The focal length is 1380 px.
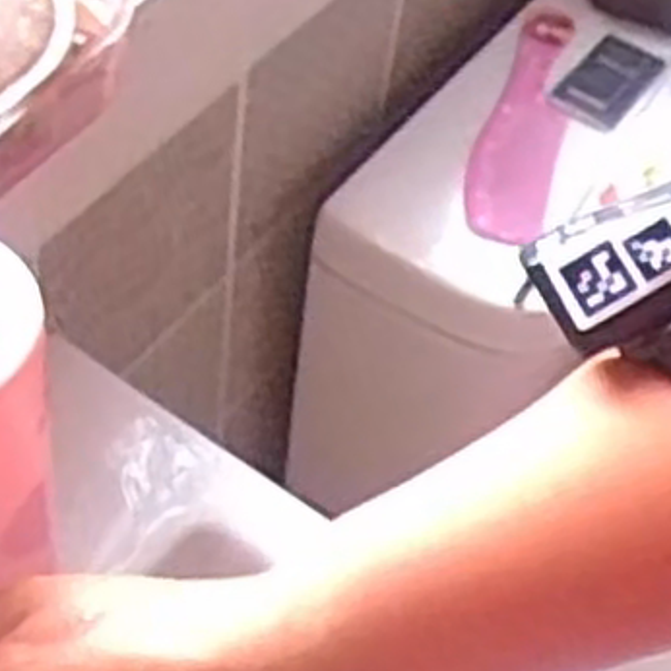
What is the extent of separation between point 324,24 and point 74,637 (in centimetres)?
45.1

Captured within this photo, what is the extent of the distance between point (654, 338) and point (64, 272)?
0.345 metres

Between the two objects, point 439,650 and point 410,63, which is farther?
point 410,63

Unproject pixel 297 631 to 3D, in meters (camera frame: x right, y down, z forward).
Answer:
(-0.010, 0.075, 0.347)

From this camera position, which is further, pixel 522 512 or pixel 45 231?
pixel 45 231

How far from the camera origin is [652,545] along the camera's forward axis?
362 millimetres

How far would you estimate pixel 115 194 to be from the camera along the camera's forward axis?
0.643 m

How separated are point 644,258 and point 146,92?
1.043ft

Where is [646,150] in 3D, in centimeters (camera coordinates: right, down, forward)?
(17.4, -10.4, 78.2)

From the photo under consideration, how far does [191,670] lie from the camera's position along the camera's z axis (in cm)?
34.2

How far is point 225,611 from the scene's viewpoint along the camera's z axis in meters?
0.358

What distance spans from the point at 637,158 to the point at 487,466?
451mm

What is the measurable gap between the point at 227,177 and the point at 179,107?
0.084m

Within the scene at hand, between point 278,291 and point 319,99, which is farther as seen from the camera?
point 278,291

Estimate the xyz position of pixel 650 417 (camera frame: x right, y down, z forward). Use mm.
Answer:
(82, 22, 365)

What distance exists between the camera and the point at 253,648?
345 millimetres

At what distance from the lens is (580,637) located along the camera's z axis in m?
0.365

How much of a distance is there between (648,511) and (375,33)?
485 mm

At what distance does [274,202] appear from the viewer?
0.791 metres

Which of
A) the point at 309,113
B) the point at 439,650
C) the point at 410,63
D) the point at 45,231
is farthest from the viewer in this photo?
the point at 410,63

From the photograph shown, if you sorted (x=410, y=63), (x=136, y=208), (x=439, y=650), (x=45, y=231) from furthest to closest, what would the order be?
(x=410, y=63), (x=136, y=208), (x=45, y=231), (x=439, y=650)

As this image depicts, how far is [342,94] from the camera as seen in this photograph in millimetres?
791

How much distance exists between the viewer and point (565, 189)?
2.574 ft
